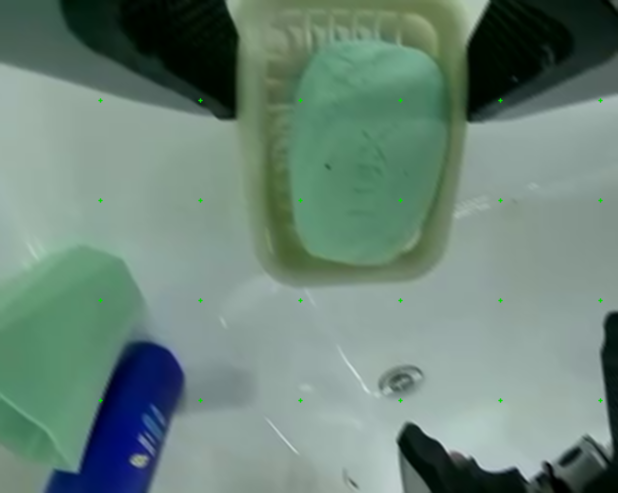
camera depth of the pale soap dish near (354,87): 77 mm
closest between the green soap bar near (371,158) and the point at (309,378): The green soap bar near (371,158)
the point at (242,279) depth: 156 mm
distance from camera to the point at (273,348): 228 mm
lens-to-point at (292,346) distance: 262 mm
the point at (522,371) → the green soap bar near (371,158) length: 470 mm
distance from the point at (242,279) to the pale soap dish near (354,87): 112 mm
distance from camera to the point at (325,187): 88 mm
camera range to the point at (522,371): 355 mm
